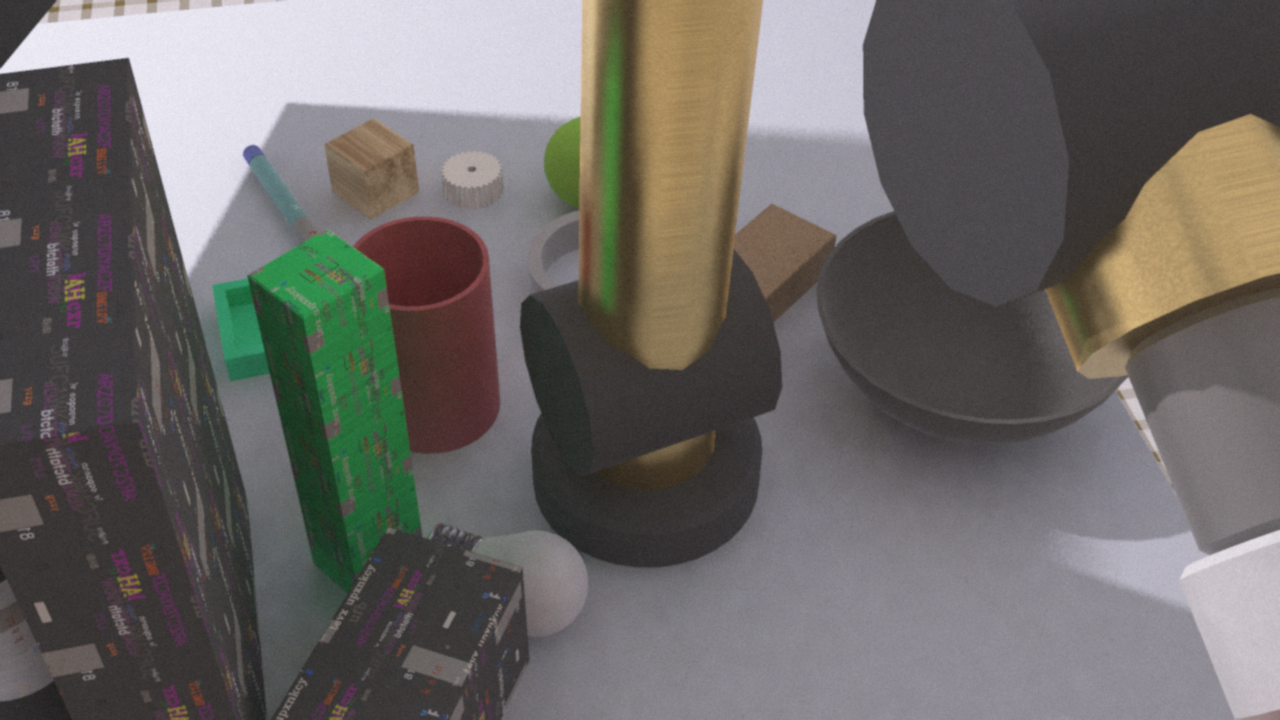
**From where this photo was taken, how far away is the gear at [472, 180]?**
Roughly 97.9 cm.

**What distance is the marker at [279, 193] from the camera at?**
Roughly 97.7 cm.

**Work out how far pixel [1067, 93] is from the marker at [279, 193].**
Roughly 70.8 cm.

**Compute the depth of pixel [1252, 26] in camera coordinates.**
Roughly 37.0 cm.

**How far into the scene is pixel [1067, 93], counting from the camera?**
Roughly 35.3 cm.

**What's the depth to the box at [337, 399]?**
Roughly 66.6 cm.

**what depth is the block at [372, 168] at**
Roughly 95.4 cm.

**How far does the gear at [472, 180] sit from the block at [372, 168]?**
Roughly 6.5 cm.

